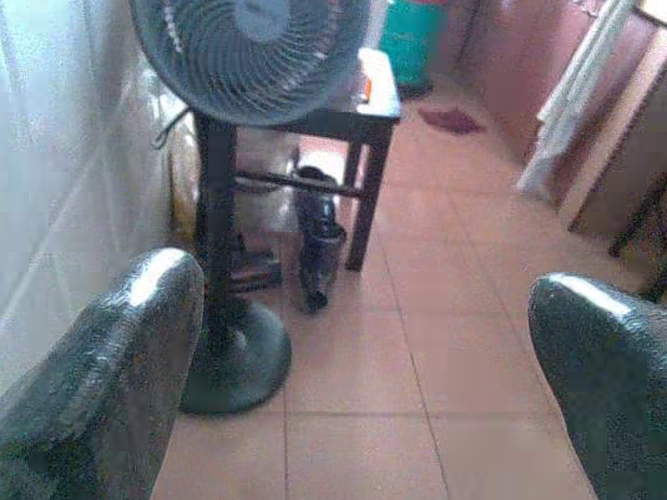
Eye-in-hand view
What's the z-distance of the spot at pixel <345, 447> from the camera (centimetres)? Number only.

89

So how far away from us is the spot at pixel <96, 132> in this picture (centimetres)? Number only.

57

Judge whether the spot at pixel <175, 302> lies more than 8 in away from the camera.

no

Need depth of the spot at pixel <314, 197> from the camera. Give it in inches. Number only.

45

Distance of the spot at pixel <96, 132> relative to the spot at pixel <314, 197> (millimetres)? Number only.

623

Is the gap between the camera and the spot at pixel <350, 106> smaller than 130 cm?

yes

